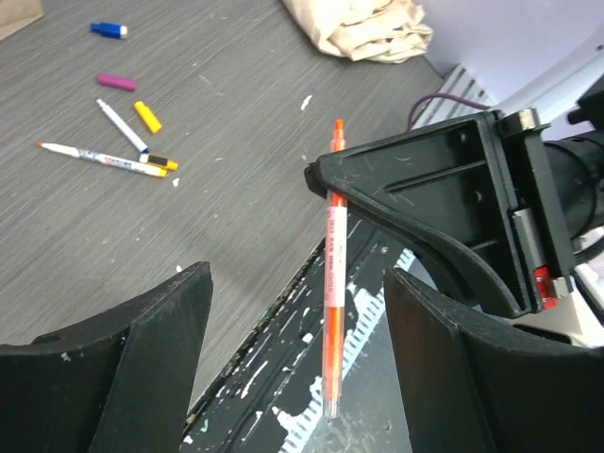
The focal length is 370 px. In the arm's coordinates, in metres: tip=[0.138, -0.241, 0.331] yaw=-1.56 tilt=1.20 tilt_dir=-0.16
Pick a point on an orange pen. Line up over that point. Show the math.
Orange pen: at (336, 236)
Going straight down, the gripper lands at: (187, 312)
Error right in the image ≈ 0.027 m
Error up in the image ≈ 0.021 m
Image right, in the arm's axes = (cos(yaw), sin(yaw)) = (cos(-1.56), sin(-1.56)) = (0.011, -1.000)
Image up, in the arm's axes = (-sin(yaw), cos(yaw)) = (1.000, 0.011)
Move = error right * image right + error up * image up = 0.027 * (0.011, -1.000) + 0.021 * (1.000, 0.011) = (0.021, -0.027) m
New position = tip + move = (0.138, -0.241) + (0.021, -0.027) = (0.159, -0.268) m
Distance to move = sqrt(0.021^2 + (-0.027)^2) = 0.034 m
Lined up before moving (within 0.02 m)? 0.034 >= 0.02, so no
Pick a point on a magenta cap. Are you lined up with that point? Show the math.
Magenta cap: at (106, 79)
Going straight down, the gripper lands at: (187, 312)
Error right in the image ≈ -0.121 m
Error up in the image ≈ 0.265 m
Image right, in the arm's axes = (cos(yaw), sin(yaw)) = (cos(-1.56), sin(-1.56)) = (0.011, -1.000)
Image up, in the arm's axes = (-sin(yaw), cos(yaw)) = (1.000, 0.011)
Move = error right * image right + error up * image up = -0.121 * (0.011, -1.000) + 0.265 * (1.000, 0.011) = (0.264, 0.124) m
New position = tip + move = (0.138, -0.241) + (0.264, 0.124) = (0.402, -0.117) m
Distance to move = sqrt(0.264^2 + 0.124^2) = 0.292 m
Lined up (within 0.02 m)? 0.292 >= 0.02, so no
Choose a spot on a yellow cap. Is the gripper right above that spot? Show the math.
Yellow cap: at (143, 110)
Going straight down, the gripper lands at: (187, 312)
Error right in the image ≈ -0.075 m
Error up in the image ≈ 0.235 m
Image right, in the arm's axes = (cos(yaw), sin(yaw)) = (cos(-1.56), sin(-1.56)) = (0.011, -1.000)
Image up, in the arm's axes = (-sin(yaw), cos(yaw)) = (1.000, 0.011)
Move = error right * image right + error up * image up = -0.075 * (0.011, -1.000) + 0.235 * (1.000, 0.011) = (0.234, 0.078) m
New position = tip + move = (0.138, -0.241) + (0.234, 0.078) = (0.372, -0.163) m
Distance to move = sqrt(0.234^2 + 0.078^2) = 0.247 m
Lined up (within 0.02 m)? 0.247 >= 0.02, so no
